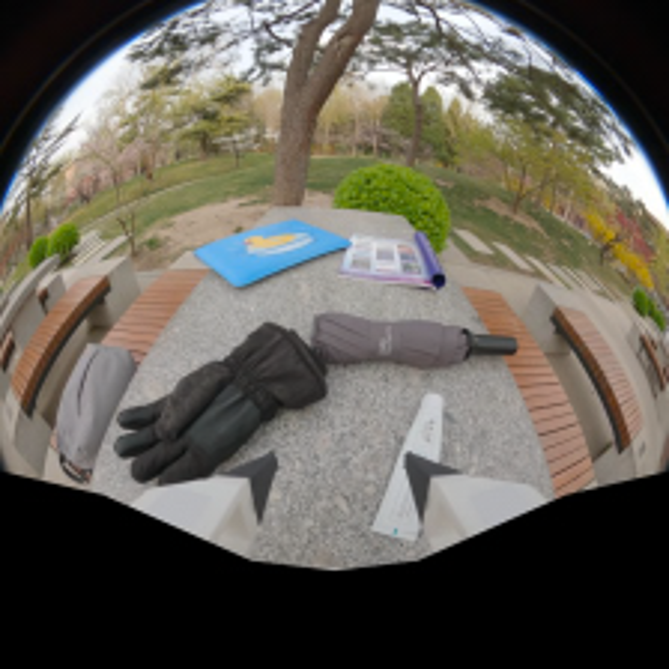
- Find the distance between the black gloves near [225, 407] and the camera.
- 9.5 in.
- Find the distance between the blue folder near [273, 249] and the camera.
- 22.4 in.
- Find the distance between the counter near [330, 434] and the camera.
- 10.5 in.
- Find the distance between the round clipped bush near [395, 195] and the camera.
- 65.3 in.
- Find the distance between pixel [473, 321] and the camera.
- 18.0 in.
